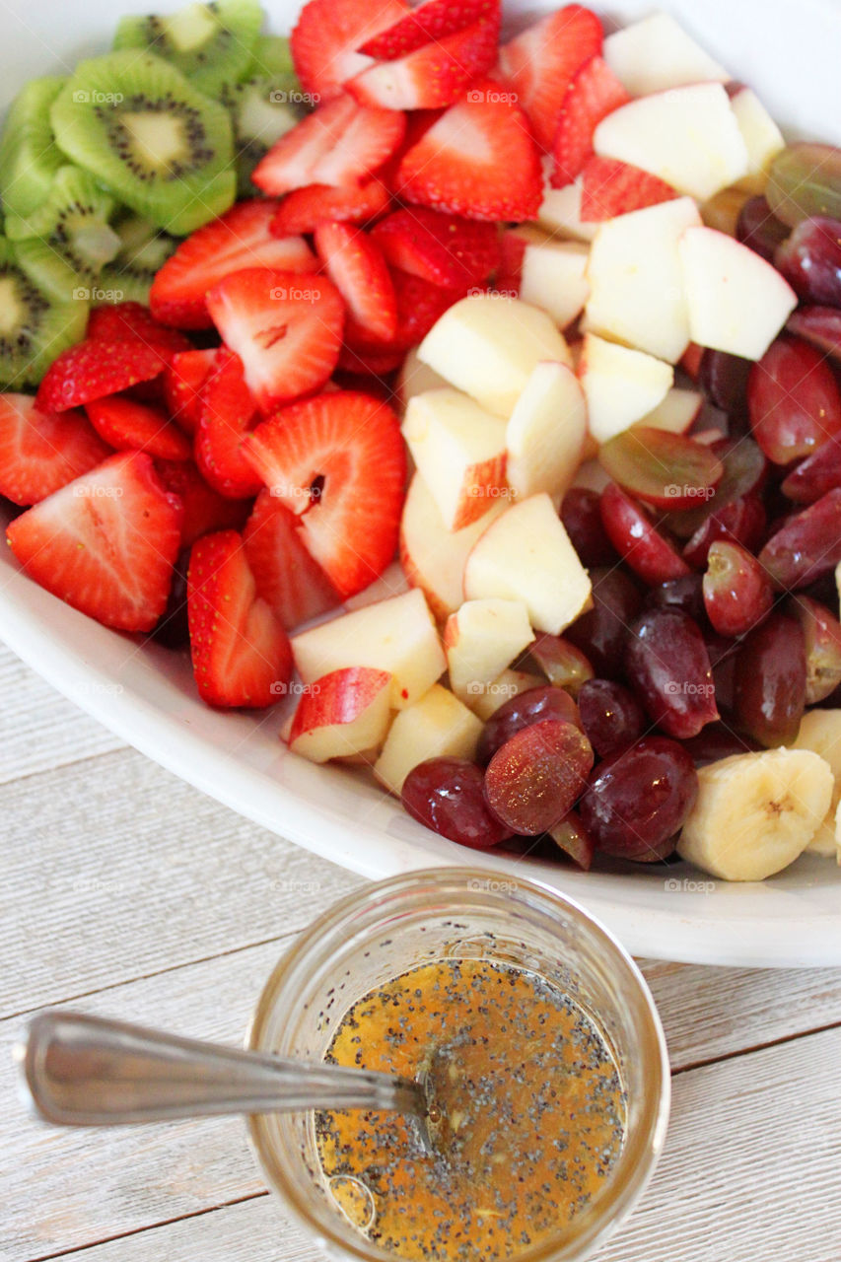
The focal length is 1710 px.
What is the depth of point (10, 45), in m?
0.35
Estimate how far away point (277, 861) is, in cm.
34.8
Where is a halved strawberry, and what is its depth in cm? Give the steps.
Location: (337, 480)
Edge pixels: (310, 399), (370, 581)
Size in pixels = sqrt((370 - 310)^2 + (581 - 399)^2) = 192 px
Actual size ≈ 3.9 cm
Depth = focal length * actual size / size in pixels = 1710 * 3.9 / 192 = 34.7 cm
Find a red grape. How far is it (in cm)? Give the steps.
Location: (670, 671)
Edge pixels: (651, 609), (692, 735)
Size in pixels = sqrt((692 - 651)^2 + (735 - 609)^2) = 133 px
Actual size ≈ 2.5 cm
Depth = focal length * actual size / size in pixels = 1710 * 2.5 / 133 = 32.1 cm
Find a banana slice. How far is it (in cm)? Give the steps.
Location: (756, 812)
Edge pixels: (688, 861), (826, 762)
Size in pixels = sqrt((826 - 688)^2 + (861 - 762)^2) = 170 px
Actual size ≈ 3.1 cm
Depth = focal length * actual size / size in pixels = 1710 * 3.1 / 170 = 31.2 cm
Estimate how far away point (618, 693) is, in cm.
32.1
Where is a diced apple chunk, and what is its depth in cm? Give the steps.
Location: (678, 139)
Edge pixels: (598, 124), (746, 150)
Size in pixels = sqrt((746 - 598)^2 + (150 - 124)^2) = 150 px
Actual size ≈ 3.1 cm
Depth = focal length * actual size / size in pixels = 1710 * 3.1 / 150 = 35.3 cm
